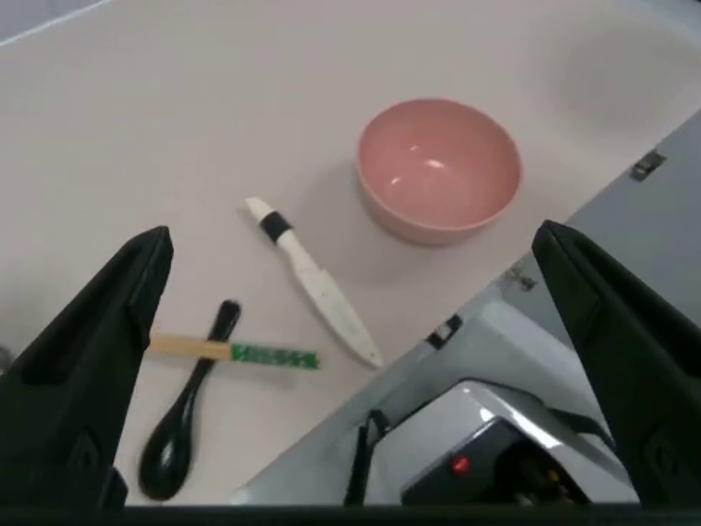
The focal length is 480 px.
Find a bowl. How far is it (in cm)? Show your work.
Pixel: (437, 167)
Edges: (396, 104), (477, 225)
Size in pixels = sqrt((477 - 396)^2 + (225 - 104)^2) = 146 px
Actual size: about 14.2 cm
Depth = focal length * actual size / size in pixels = 480 * 14.2 / 146 = 46.7 cm
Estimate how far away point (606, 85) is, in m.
0.575
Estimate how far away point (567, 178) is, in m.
0.510
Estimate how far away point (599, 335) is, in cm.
10.0
